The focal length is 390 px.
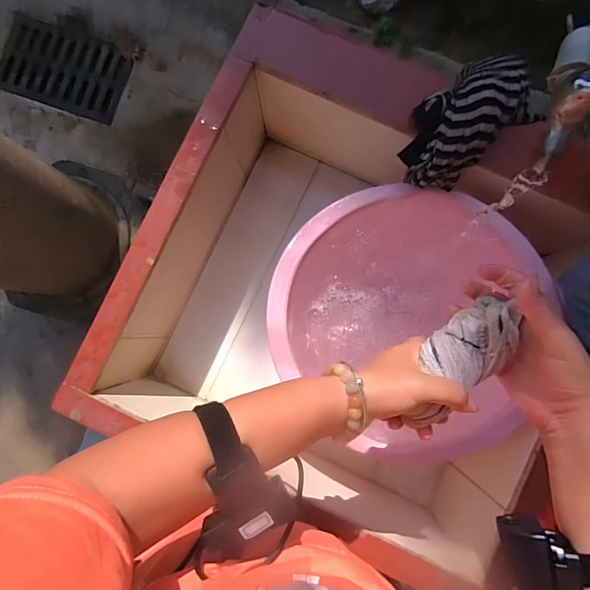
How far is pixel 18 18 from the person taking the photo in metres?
1.441

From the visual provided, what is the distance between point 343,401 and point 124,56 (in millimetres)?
1647

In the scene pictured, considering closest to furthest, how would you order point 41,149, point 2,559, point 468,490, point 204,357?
point 2,559
point 468,490
point 204,357
point 41,149

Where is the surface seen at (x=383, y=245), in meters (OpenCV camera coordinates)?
(0.114, -0.064, 0.508)

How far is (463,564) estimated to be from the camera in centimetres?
48.2

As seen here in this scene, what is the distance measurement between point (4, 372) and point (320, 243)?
1119mm

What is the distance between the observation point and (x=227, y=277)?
65.8 cm

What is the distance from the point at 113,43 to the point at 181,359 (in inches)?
55.40

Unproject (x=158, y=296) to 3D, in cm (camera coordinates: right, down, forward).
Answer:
(-18.9, 0.3, 54.3)

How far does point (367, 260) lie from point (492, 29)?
1083 millimetres

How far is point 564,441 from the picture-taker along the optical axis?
29.6 cm

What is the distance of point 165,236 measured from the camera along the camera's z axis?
1.596 feet

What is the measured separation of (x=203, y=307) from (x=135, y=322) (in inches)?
6.10

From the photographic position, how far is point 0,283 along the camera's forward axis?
0.792m

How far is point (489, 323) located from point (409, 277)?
186 millimetres

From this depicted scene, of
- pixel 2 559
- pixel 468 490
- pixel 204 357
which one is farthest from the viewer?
pixel 204 357

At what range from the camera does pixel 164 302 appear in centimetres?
57.2

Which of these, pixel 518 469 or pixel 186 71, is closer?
pixel 518 469

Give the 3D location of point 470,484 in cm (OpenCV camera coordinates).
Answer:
(24.7, 26.7, 55.2)

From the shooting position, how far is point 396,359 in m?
0.342

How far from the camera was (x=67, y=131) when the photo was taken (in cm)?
142.8

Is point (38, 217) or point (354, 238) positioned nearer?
point (354, 238)

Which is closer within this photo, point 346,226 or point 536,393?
point 536,393
